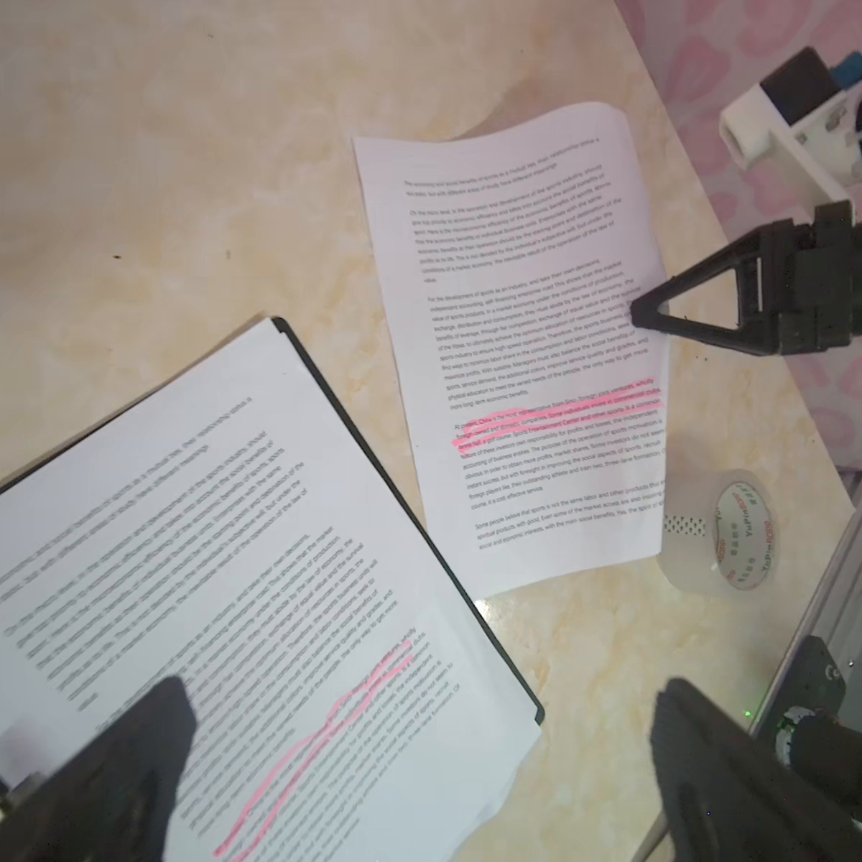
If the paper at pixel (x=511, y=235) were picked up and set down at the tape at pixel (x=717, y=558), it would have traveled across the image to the right.
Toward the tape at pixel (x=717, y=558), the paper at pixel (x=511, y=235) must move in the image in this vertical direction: down.
